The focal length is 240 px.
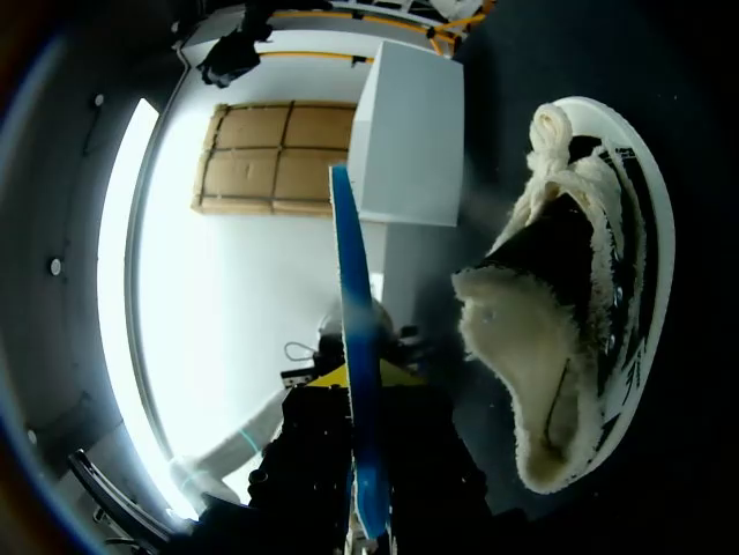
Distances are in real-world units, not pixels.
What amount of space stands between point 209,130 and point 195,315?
4.271 ft

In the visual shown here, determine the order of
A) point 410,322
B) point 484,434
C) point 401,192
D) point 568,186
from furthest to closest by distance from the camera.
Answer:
1. point 410,322
2. point 401,192
3. point 484,434
4. point 568,186

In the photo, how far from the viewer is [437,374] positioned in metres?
0.347

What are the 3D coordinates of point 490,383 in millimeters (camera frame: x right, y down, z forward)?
(129, 118, 223)

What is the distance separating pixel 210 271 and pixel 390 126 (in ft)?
5.115

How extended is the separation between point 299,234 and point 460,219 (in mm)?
1303

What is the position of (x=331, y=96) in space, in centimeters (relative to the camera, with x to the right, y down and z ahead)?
(-26.5, -122.8, 135.2)

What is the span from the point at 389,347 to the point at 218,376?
178.9cm

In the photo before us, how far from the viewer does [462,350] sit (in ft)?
0.945

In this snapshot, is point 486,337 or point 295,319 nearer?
point 486,337

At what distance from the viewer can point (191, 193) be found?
1227 mm

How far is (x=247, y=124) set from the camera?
1.264 metres

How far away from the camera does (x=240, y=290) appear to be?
143.7 cm

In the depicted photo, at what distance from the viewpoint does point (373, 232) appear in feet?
5.024

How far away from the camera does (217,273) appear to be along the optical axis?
1395mm

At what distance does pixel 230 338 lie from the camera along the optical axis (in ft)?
4.710

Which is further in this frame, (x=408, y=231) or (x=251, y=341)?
(x=251, y=341)

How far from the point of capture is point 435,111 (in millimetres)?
287

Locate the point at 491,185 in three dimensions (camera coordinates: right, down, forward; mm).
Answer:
(142, -104, 250)

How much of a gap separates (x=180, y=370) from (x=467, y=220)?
2.076 m

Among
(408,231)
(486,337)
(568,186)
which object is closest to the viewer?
(568,186)

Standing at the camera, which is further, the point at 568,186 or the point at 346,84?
the point at 346,84

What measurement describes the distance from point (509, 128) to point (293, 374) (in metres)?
0.332
